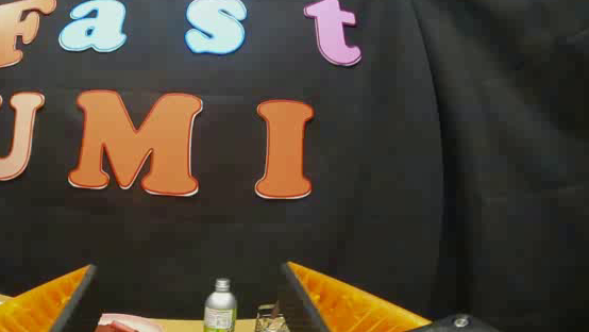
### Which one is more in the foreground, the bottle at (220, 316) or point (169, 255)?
Closer: the bottle at (220, 316)

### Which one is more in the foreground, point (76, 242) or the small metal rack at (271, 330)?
Closer: the small metal rack at (271, 330)

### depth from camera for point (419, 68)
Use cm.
I'd say 102.8 cm.

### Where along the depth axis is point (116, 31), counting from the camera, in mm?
913 mm from the camera.

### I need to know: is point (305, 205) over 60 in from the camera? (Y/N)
N.

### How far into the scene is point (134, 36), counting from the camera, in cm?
I'd say 92.4 cm.

